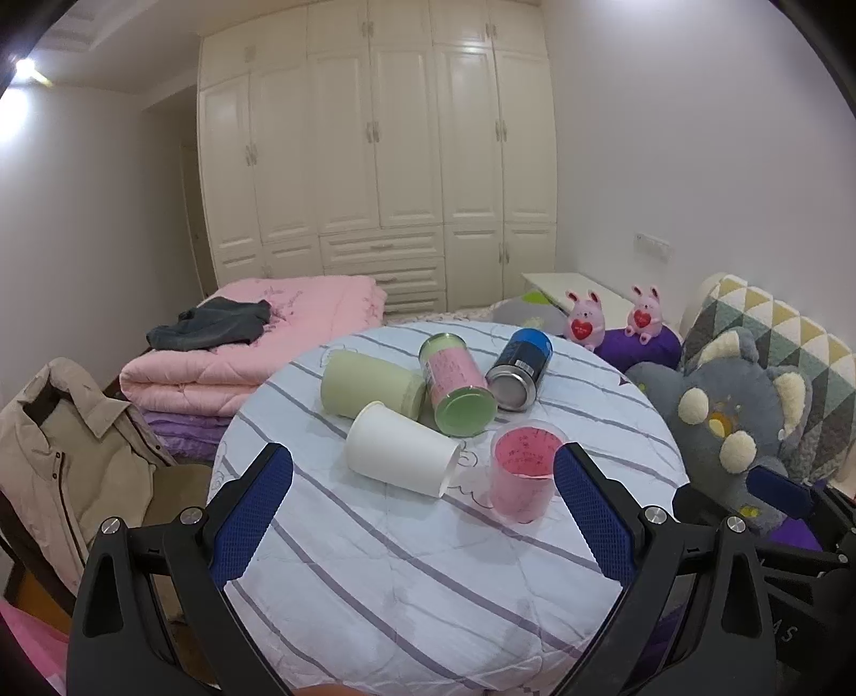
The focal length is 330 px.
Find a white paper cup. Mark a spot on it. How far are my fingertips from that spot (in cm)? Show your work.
Where the fingertips would meet: at (420, 438), depth ≈ 13.1 cm
White paper cup: at (398, 455), depth ≈ 25.4 cm
Ahead = object depth − fingertip depth = 25.4 − 13.1 = 12.3 cm
Right of the fingertips ≈ -1.7 cm
Down from the fingertips ≈ 4.8 cm
Total distance = √(ahead² + right² + down²) = √(12.3² + (-1.7)² + 4.8²) = 13.3 cm
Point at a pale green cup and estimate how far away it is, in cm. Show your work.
Location: (369, 386)
Opposite edges: (321, 378), (424, 400)
Span in pixels = √((424 − 321)² + (400 − 378)²) = 105 px
Actual span ≈ 11.3 cm
Distance from the camera = focal length × actual span / span in pixels = 330 × 11.3 / 105 = 35.5 cm
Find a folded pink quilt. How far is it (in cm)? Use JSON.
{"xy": [303, 330], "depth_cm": 102.7}
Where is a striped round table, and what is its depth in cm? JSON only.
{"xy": [406, 577], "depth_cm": 19.8}
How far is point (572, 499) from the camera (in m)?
0.090
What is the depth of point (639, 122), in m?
0.945
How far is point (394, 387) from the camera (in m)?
0.336
